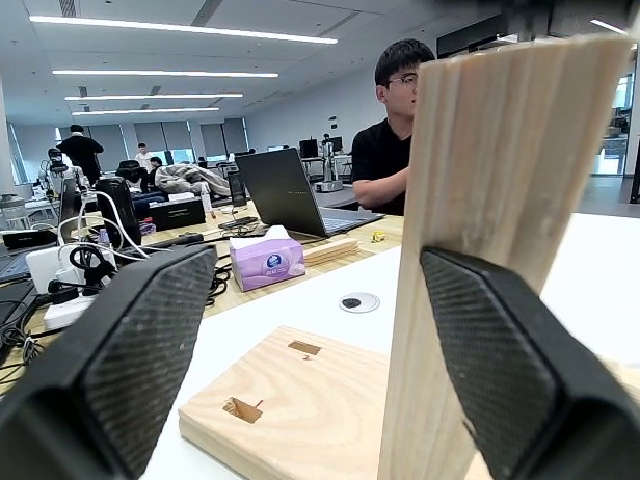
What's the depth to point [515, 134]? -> Relative to the camera, point [515, 134] sits at a depth of 81mm.
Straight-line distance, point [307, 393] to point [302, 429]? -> distance from point [307, 393] to point [302, 429] is roughly 33mm
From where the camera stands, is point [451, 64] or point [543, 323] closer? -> Of point [451, 64] and point [543, 323], the camera is closer to point [543, 323].
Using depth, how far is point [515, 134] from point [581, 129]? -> The straight-line distance between point [515, 134] and point [581, 129] is 14mm.
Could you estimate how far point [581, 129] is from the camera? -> Along the camera's viewing axis, point [581, 129] is 76mm out.
